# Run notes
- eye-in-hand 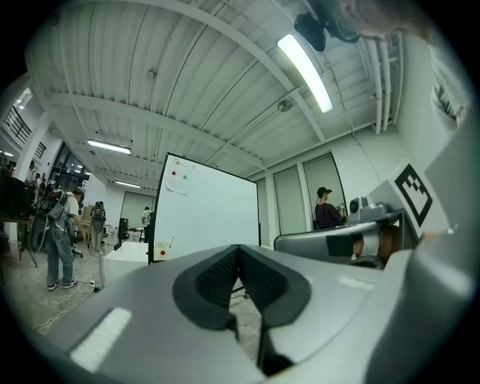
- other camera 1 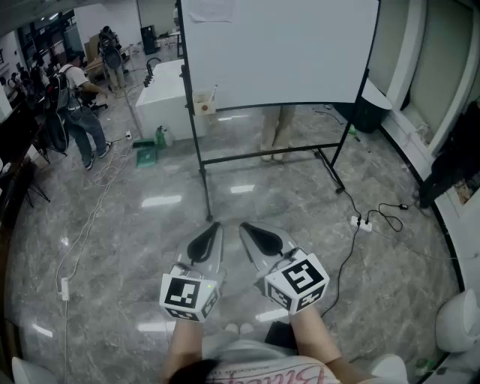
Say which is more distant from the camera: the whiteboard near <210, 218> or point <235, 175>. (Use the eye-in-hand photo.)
Point <235, 175>
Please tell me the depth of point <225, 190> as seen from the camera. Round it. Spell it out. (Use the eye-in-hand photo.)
One hundred eighteen centimetres
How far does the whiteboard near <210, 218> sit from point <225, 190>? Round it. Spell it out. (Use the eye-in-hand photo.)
Thirty-four centimetres
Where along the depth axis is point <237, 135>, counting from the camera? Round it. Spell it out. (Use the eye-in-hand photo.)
One hundred eighty-four centimetres
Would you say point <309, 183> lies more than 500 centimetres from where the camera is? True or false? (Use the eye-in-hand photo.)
False
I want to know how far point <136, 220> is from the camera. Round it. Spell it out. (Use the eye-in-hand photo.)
Three hundred fifty-five centimetres
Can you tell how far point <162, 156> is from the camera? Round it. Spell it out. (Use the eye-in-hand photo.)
Two hundred sixty centimetres
